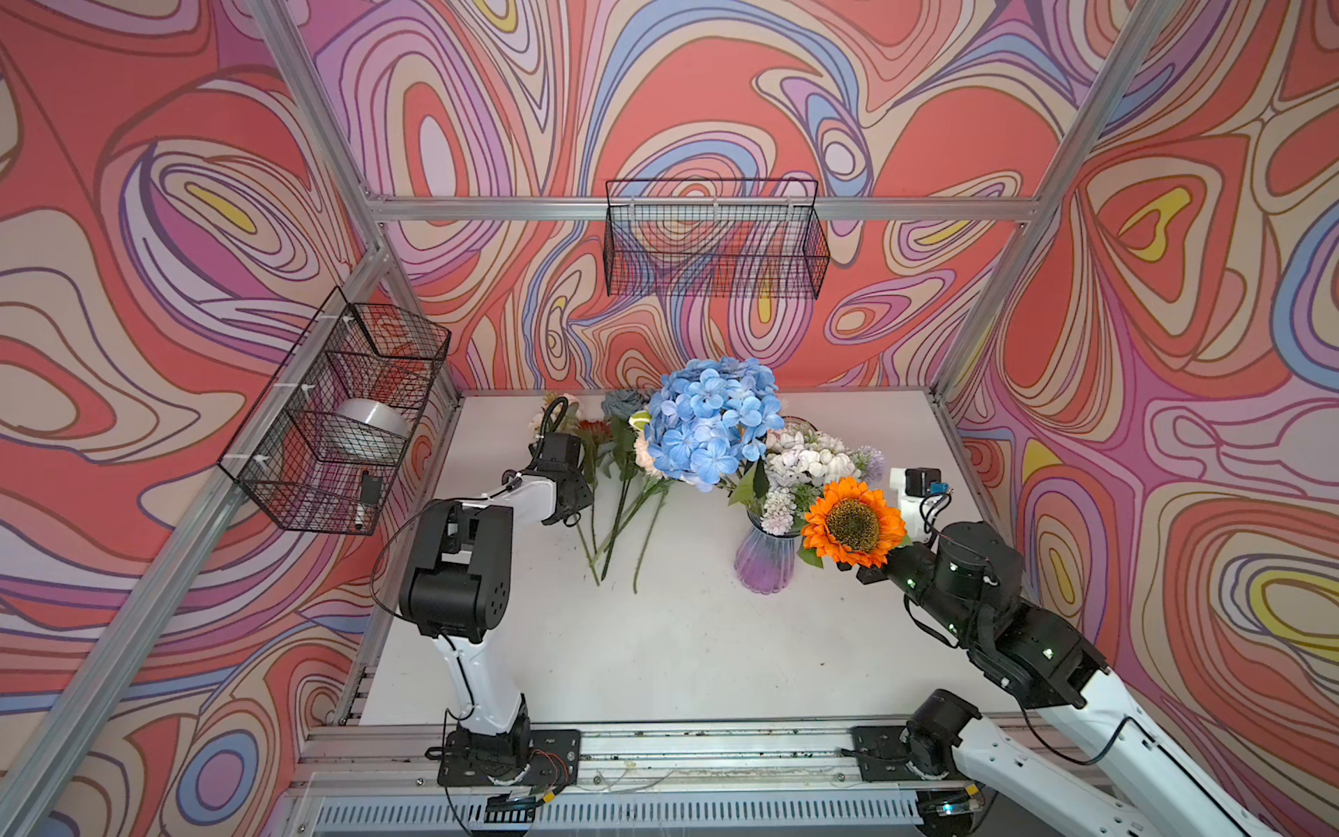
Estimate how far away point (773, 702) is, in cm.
80.8
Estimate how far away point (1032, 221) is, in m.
0.937
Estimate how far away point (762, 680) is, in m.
0.815
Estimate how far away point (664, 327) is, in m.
1.155
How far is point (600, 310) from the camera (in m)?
1.111
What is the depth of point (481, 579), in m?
0.509
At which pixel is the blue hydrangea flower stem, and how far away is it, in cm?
(705, 413), 55.7 cm
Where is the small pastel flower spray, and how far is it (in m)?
(643, 420), 0.642 m
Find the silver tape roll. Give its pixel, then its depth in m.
(362, 430), 0.712 m
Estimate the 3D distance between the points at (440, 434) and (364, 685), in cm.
56.3
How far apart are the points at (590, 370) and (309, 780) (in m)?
0.890
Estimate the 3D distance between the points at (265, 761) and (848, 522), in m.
0.819
